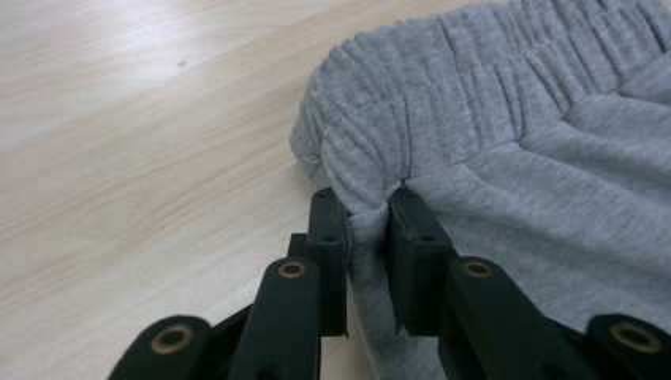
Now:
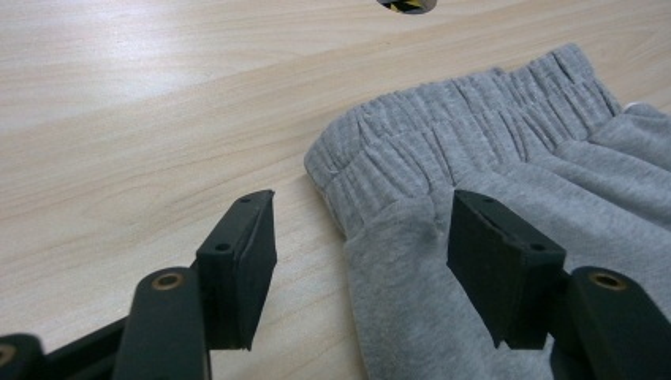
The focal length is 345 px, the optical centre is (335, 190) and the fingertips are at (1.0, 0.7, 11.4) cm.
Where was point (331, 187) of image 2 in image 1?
[318, 177]
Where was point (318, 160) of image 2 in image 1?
[301, 146]
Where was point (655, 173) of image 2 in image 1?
out of view
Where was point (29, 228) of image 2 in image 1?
[16, 253]
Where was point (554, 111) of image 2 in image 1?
[576, 52]
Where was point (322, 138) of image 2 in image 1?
[298, 120]
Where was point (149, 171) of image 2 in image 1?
[128, 180]
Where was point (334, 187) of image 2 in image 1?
[320, 177]
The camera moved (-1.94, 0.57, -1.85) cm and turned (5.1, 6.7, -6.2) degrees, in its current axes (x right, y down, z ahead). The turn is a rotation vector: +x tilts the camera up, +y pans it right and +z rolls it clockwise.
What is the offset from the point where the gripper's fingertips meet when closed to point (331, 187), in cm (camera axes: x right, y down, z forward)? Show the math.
Same point in image 1: (318, 177)
Lens distortion: small
With the camera's turn undone = (318, 177) rotated by (-5.1, -6.7, 6.2) degrees = (277, 204)
Parallax in x = 277 - 331 = -54 px
Pixels from centre = 277 - 335 = -58 px
Depth = (focal length * move right - pixels from centre * move ahead) / parallax = (345 * (-1.94) - (-58) * (-1.85)) / (-54) = (-669.3 - 107.3) / (-54) = -776.6 / (-54) = 14.4 cm
Right of the camera = (x - centre x) * depth / focal length = (331 - 335) * 14.4 / 345 = -0.2 cm
Down from the camera = (y - centre y) * depth / focal length = (187 - 190) * 14.4 / 345 = -0.1 cm
From the fingertips = (right, down, depth) - fingertips = (-0.2, -0.1, 14.4) - (1.0, 0.7, 11.4) = (-1.2, -0.8, 3.0) cm
Between the fingers? no
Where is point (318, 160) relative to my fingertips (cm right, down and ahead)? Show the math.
Same point in image 1: (301, 146)
Lens distortion: small
With the camera's turn undone = (301, 146) rotated by (-5.1, -6.7, 6.2) degrees = (263, 171)
Parallax in x = 263 - 318 = -55 px
Pixels from centre = 263 - 335 = -72 px
Depth = (focal length * move right - pixels from centre * move ahead) / parallax = (345 * (-1.94) - (-72) * (-1.85)) / (-55) = (-669.3 - 133.2) / (-55) = -802.5 / (-55) = 14.6 cm
Right of the camera = (x - centre x) * depth / focal length = (318 - 335) * 14.6 / 345 = -0.7 cm
Down from the camera = (y - centre y) * depth / focal length = (160 - 190) * 14.6 / 345 = -1.3 cm
From the fingertips = (right, down, depth) - fingertips = (-0.7, -1.3, 14.6) - (1.0, 0.7, 11.4) = (-1.7, -2.0, 3.2) cm
Between the fingers? no
